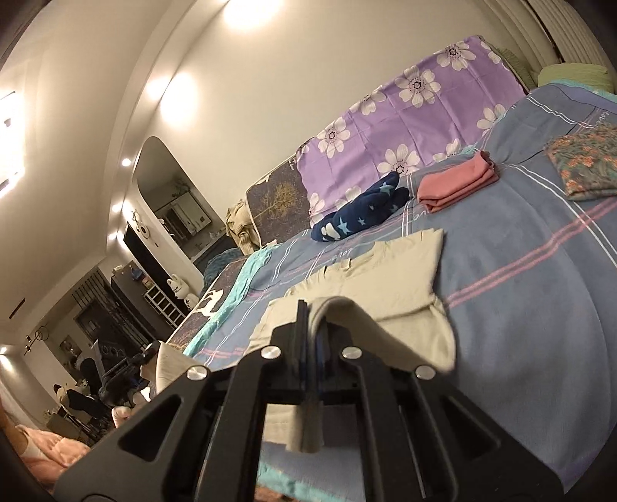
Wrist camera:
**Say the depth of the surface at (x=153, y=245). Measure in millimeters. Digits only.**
3219

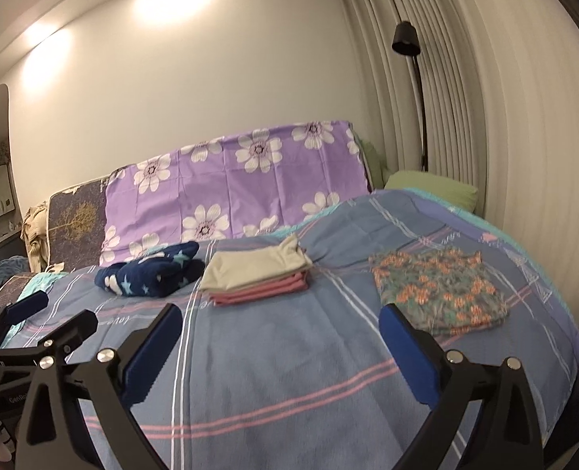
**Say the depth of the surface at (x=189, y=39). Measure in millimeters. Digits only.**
1039

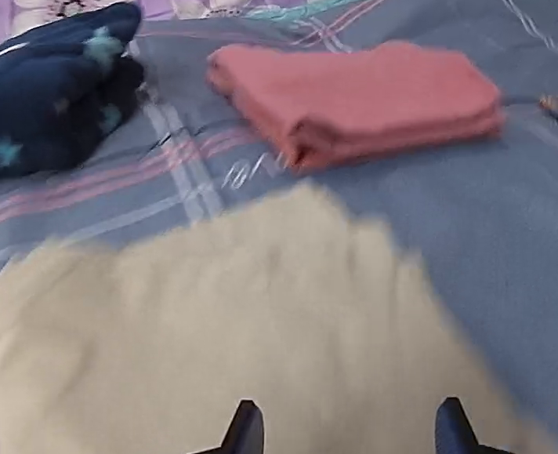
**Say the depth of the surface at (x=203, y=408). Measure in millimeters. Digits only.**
206

